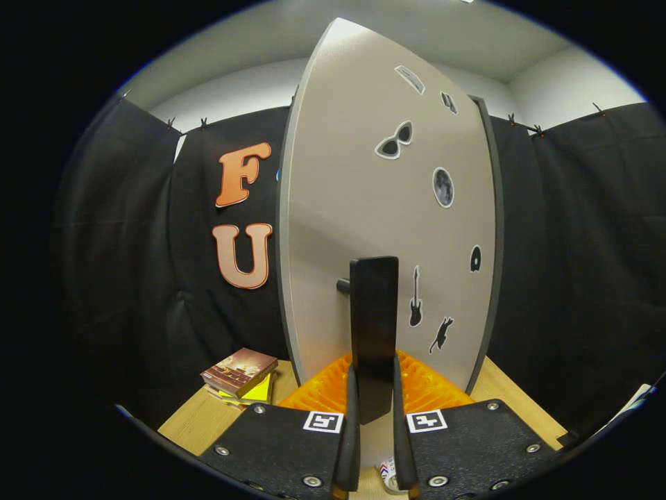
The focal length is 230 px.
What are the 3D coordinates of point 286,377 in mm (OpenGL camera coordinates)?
(-46, -122, -164)

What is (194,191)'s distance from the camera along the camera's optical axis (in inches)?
9.29

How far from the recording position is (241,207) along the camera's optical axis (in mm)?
231

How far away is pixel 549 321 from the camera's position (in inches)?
5.89

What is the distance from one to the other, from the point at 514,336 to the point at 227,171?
39.2cm

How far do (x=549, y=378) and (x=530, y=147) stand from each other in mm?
317

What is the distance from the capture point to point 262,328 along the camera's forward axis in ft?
0.766

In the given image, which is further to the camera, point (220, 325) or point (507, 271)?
point (220, 325)

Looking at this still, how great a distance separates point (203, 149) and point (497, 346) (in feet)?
1.465

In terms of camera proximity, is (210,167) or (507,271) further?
(210,167)

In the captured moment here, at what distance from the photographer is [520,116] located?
168mm

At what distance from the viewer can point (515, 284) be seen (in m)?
0.170

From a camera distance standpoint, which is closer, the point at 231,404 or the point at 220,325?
the point at 231,404

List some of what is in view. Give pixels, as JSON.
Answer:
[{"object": "flat black handle", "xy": [374, 326]}, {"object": "wooden tabletop", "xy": [205, 423]}, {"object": "orange ribbed tray", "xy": [323, 389]}]

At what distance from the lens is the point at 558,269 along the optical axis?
0.475 feet

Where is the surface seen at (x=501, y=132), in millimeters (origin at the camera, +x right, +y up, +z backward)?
(165, 147, -157)

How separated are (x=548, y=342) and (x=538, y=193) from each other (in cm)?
19.4

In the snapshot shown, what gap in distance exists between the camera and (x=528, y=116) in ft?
0.542
